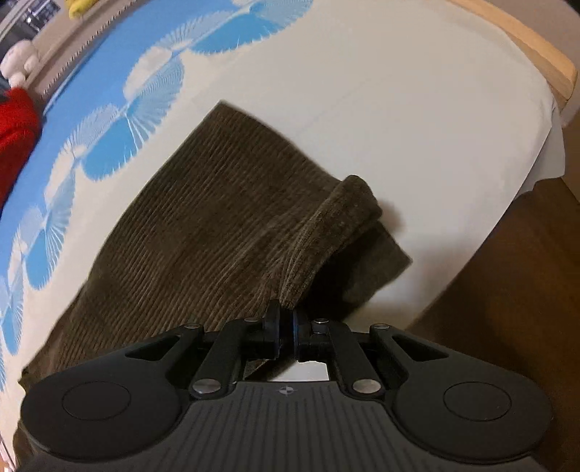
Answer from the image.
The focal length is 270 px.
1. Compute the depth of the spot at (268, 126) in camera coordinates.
about 28.7 centimetres
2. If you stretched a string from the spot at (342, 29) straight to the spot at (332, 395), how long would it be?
about 47.0 centimetres
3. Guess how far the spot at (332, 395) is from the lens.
about 5.5 centimetres
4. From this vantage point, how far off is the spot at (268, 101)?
about 31.9 centimetres
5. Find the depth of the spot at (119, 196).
about 35.9 centimetres
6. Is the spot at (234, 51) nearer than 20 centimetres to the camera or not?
nope
